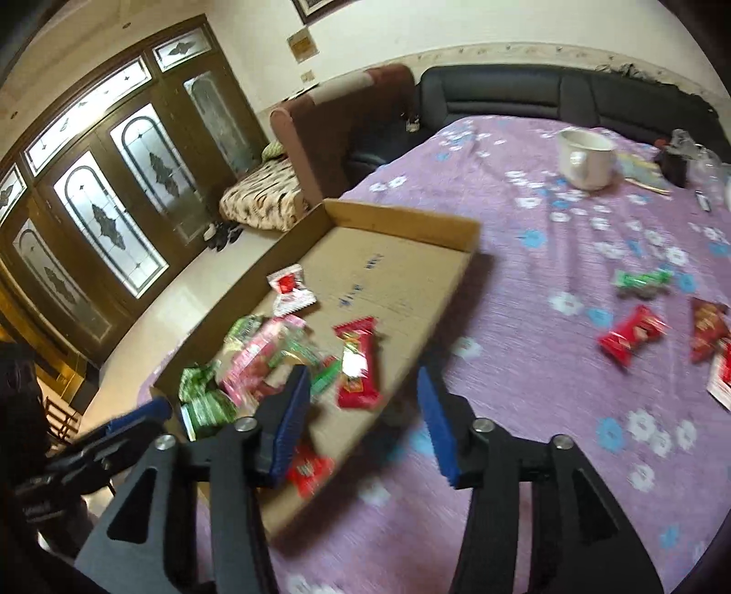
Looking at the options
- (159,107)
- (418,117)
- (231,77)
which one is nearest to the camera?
(418,117)

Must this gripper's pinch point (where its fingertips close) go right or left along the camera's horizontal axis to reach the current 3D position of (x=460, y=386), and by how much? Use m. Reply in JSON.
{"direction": "right", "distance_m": 0.063}

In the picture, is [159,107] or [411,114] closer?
[411,114]

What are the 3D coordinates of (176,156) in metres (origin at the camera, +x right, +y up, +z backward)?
(-1.837, 1.432, -2.036)

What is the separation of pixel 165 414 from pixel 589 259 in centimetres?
36.3

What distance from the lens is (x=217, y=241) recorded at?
2.42 meters

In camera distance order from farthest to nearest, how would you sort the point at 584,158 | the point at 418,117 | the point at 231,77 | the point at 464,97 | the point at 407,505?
the point at 231,77, the point at 418,117, the point at 464,97, the point at 584,158, the point at 407,505

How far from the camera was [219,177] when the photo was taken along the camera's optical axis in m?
2.48

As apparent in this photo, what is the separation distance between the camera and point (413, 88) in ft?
4.42

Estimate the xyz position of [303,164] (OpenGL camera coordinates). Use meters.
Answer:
(-0.282, 0.645, -1.189)

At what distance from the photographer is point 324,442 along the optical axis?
0.17 metres

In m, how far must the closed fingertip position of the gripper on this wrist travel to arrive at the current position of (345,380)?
0.06

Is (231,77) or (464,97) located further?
(231,77)

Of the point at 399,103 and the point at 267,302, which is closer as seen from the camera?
the point at 267,302

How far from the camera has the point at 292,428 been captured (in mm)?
87

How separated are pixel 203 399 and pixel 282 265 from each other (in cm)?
17.2

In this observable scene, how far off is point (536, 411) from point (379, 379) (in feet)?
0.36

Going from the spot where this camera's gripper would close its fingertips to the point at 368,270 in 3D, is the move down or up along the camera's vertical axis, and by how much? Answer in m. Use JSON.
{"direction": "up", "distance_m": 0.067}

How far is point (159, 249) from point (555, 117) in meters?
3.23

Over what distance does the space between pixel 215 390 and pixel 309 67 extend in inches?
99.74

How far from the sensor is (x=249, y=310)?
28.7 centimetres

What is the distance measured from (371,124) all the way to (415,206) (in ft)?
4.07

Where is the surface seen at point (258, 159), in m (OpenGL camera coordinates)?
(-1.186, 1.618, -2.734)

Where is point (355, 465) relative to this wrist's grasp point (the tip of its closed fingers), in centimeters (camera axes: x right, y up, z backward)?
(-0.6, -6.7, -2.8)

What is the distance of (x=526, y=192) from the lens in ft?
0.91

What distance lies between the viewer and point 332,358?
20.9cm

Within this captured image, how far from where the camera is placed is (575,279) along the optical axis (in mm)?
187
